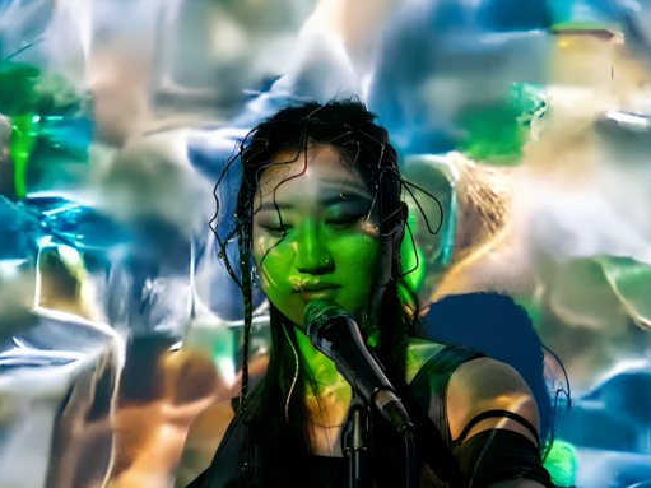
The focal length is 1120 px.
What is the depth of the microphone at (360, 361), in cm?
89.5
